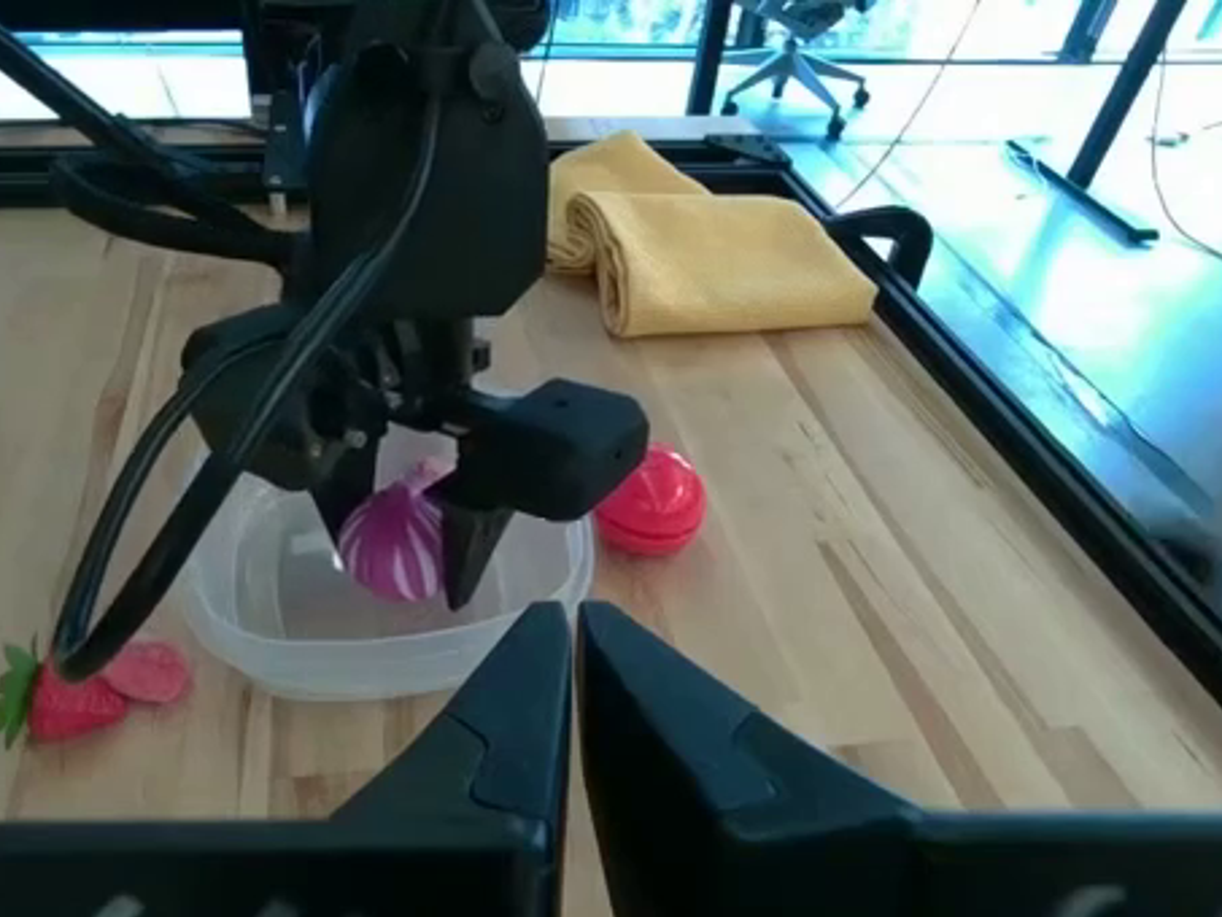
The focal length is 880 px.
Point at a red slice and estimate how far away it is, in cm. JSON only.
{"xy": [147, 672], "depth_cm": 35.3}
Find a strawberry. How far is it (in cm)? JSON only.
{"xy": [33, 699], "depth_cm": 33.8}
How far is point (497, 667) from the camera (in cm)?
8.4
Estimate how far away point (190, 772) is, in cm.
33.3
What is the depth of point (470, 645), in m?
0.35
